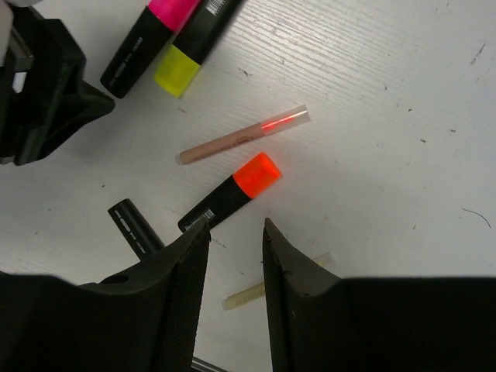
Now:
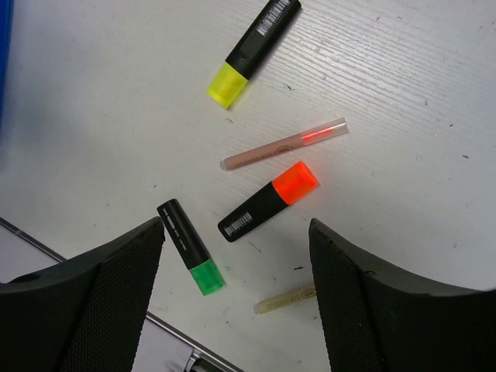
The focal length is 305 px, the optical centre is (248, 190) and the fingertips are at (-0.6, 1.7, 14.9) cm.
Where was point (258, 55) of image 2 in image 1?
[210, 37]
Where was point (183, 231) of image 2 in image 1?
[140, 233]
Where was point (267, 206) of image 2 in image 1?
[230, 201]
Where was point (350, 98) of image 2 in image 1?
[310, 84]
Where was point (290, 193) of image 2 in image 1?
[252, 186]
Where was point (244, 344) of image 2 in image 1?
[215, 341]
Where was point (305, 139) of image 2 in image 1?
[266, 128]
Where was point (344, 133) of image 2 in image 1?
[305, 121]
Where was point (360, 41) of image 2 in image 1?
[318, 22]
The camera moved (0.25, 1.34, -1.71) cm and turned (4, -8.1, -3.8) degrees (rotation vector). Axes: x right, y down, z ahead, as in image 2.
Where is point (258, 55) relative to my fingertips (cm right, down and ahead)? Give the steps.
In image 1: (210, 37)
Lens distortion: small
Without the rotation = (210, 37) rotated by (-4, 8.1, 3.8) degrees = (263, 63)
Disparity in y = 63 - 55 = 8 px, too small to triangulate
Depth by eye ≈ 25.5 cm
Right of the camera = (x - centre x) × depth / focal length = (258 - 248) × 25.5 / 305 = 0.8 cm
Down from the camera = (y - centre y) × depth / focal length = (55 - 190) × 25.5 / 305 = -11.3 cm
Offset = (right, down, depth) - fingertips = (0.8, -11.3, 25.5) - (-0.6, 1.7, 14.9) = (1.4, -13.0, 10.6) cm
Between the fingers? no
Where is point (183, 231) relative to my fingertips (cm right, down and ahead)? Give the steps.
In image 1: (140, 233)
Lens distortion: small
Without the rotation = (140, 233) rotated by (-4, 8.1, 3.8) degrees = (182, 247)
Disparity in y = 247 - 231 = 16 px
Pixels from centre = 247 - 190 = 57 px
Depth = (focal length × move down - pixels from centre × move ahead) / disparity = (305 × 1.34 - 57 × (-1.71)) / 16 = (408.7 - (-97.47)) / 16 = 506.17 / 16 = 31.6 cm
Right of the camera = (x - centre x) × depth / focal length = (183 - 248) × 31.6 / 305 = -6.7 cm
Down from the camera = (y - centre y) × depth / focal length = (231 - 190) × 31.6 / 305 = 4.2 cm
Offset = (right, down, depth) - fingertips = (-6.7, 4.2, 31.6) - (-0.6, 1.7, 14.9) = (-6.1, 2.5, 16.7) cm
Between the fingers? no
